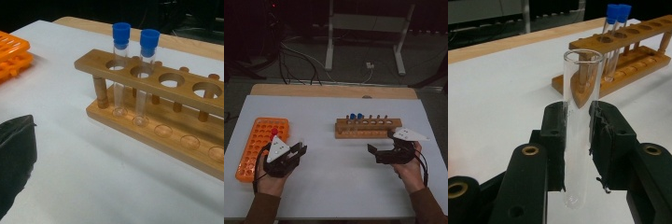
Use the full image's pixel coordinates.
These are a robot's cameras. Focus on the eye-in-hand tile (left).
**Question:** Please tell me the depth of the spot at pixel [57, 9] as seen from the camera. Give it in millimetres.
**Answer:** 1422 millimetres, roughly.

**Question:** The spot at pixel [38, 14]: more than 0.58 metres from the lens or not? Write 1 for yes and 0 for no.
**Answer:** 1

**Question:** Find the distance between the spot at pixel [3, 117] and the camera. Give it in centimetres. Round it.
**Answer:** Around 30 centimetres.

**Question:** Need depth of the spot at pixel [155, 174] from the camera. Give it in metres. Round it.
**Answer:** I'd estimate 0.21 metres.

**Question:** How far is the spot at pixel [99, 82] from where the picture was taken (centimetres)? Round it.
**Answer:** About 24 centimetres.

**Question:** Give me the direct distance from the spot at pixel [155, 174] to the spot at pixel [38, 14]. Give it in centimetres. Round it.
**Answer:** Roughly 139 centimetres in a straight line.

